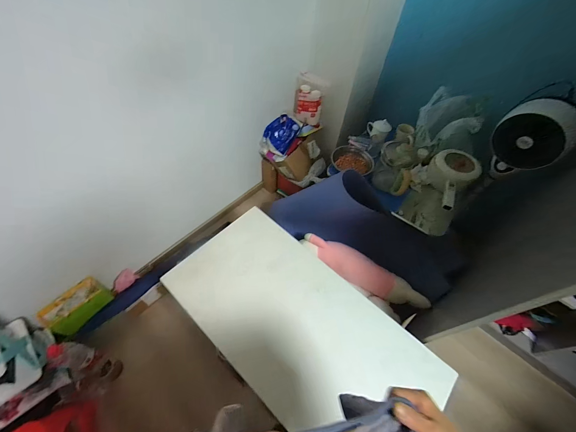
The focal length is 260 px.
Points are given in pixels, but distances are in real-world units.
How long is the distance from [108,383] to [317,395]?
90.7 centimetres

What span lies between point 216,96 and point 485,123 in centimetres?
140.4

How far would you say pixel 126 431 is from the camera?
43.75 inches

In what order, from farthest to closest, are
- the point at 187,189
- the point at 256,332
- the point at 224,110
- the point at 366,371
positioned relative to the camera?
the point at 187,189
the point at 224,110
the point at 256,332
the point at 366,371

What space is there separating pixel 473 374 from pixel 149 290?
1.783 m

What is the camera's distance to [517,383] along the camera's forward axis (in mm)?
1301

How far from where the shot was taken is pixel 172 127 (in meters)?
1.627

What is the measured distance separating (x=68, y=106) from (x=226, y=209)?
0.937 meters

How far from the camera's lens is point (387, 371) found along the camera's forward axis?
895 mm

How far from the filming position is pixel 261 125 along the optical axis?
1.658m

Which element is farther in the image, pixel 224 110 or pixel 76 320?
pixel 224 110

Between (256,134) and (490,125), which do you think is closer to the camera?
(490,125)

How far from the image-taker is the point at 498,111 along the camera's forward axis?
3.364 feet

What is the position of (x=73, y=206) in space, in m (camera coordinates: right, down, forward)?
(-1.081, -0.050, 1.307)

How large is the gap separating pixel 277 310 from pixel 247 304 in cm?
12.0

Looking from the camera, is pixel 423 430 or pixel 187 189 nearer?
pixel 423 430

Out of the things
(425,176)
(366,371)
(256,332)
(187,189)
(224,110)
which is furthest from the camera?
(187,189)

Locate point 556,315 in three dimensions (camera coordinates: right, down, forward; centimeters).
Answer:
(116.4, 43.1, 112.5)

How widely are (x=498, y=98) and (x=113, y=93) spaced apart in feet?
6.078

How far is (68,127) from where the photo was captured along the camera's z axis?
1.269 metres

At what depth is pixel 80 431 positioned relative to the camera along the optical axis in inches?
37.94

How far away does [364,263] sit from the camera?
1.268 meters

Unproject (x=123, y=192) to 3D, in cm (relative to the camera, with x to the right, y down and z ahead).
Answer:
(-95.8, -13.7, 150.9)
